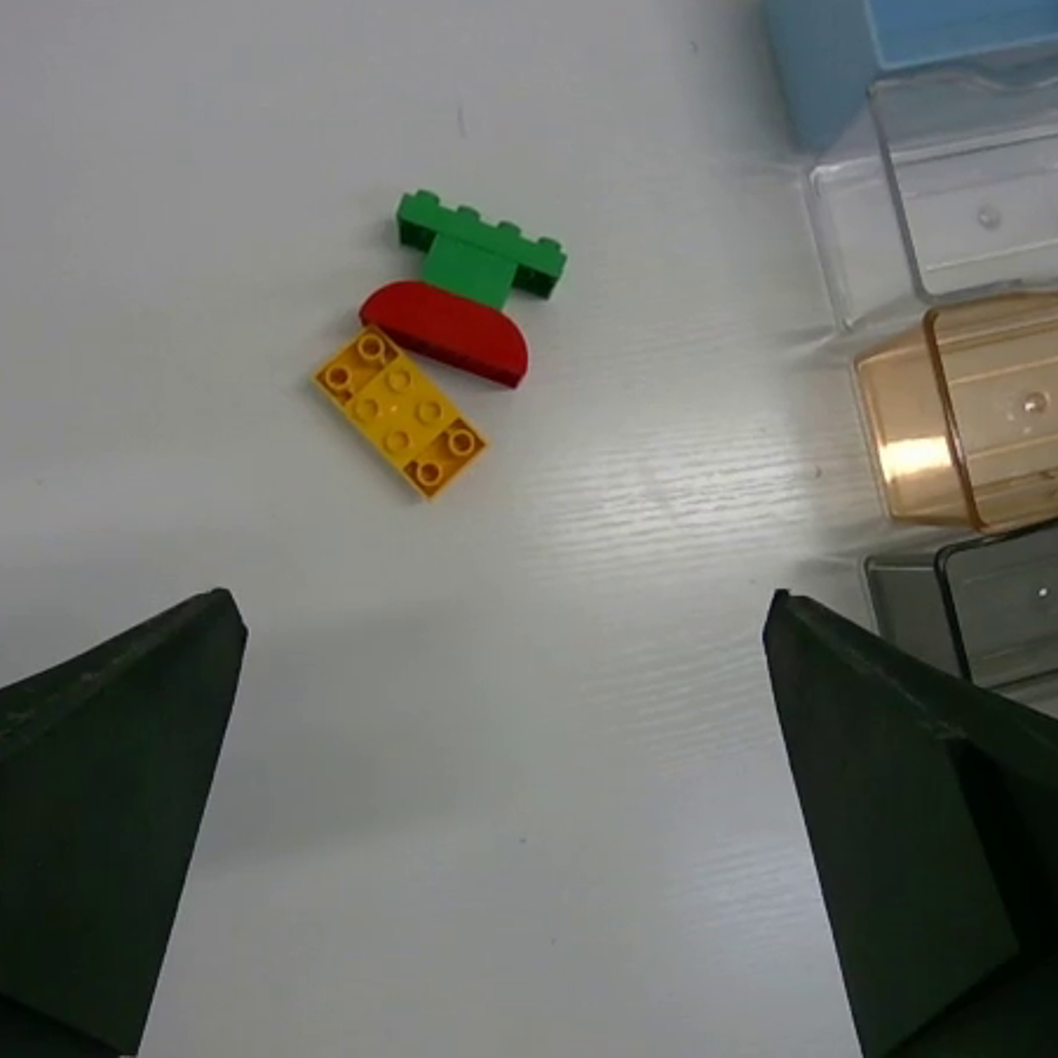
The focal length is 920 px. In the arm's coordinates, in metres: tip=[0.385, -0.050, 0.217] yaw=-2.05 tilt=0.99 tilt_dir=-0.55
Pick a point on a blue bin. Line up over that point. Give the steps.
Blue bin: at (864, 3)
Going straight down, the gripper lands at: (465, 606)
Offset right in the image ≈ 0.133 m
Offset up in the image ≈ 0.201 m
Image right, in the arm's axes = (cos(yaw), sin(yaw)) = (cos(-2.05), sin(-2.05)) = (-0.461, -0.887)
Image up, in the arm's axes = (-sin(yaw), cos(yaw)) = (0.887, -0.461)
Move = offset right × image right + offset up × image up = 0.133 × (-0.461, -0.887) + 0.201 × (0.887, -0.461) = (0.117, -0.211) m
Target = tip + move = (0.385, -0.050) + (0.117, -0.211) = (0.502, -0.261) m
Length of the move = √(0.117² + (-0.211)²) = 0.241 m
Lined up already (within 0.02 m)? 0.241 ≥ 0.02, so no
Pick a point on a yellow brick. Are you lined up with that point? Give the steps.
Yellow brick: at (374, 383)
Going straight down, the gripper lands at: (465, 606)
Offset right in the image ≈ -0.033 m
Offset up in the image ≈ 0.082 m
Image right, in the arm's axes = (cos(yaw), sin(yaw)) = (cos(-2.05), sin(-2.05)) = (-0.461, -0.887)
Image up, in the arm's axes = (-sin(yaw), cos(yaw)) = (0.887, -0.461)
Move = offset right × image right + offset up × image up = -0.033 × (-0.461, -0.887) + 0.082 × (0.887, -0.461) = (0.088, -0.009) m
Target = tip + move = (0.385, -0.050) + (0.088, -0.009) = (0.473, -0.059) m
Length of the move = √(0.088² + (-0.009)²) = 0.088 m
Lined up (within 0.02 m)? 0.088 ≥ 0.02, so no
